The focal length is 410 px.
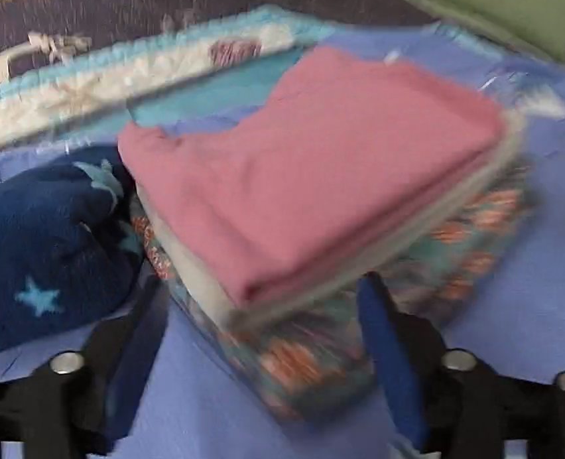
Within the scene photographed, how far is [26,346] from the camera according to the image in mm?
216

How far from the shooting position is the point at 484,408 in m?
0.063

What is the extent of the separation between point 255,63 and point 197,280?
0.472m

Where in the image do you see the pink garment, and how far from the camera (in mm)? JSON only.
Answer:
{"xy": [312, 173], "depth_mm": 206}

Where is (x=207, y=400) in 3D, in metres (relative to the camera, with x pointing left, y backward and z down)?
(0.034, -0.177, 0.080)

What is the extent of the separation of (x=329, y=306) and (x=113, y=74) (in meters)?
0.518

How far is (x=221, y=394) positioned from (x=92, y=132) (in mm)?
400

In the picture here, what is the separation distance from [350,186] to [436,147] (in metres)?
0.057

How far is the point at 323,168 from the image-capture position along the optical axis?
0.208m

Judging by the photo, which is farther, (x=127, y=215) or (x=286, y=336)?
(x=127, y=215)

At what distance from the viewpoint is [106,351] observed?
0.081 m

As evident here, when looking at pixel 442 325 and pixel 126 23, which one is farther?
pixel 126 23

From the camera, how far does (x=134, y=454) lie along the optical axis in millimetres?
159

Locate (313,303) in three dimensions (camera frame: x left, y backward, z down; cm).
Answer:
(-1.4, -18.2, 3.3)

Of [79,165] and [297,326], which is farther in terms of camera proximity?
[79,165]

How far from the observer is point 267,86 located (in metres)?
0.502

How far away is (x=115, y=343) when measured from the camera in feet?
0.277

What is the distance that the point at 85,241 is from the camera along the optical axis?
0.222 m
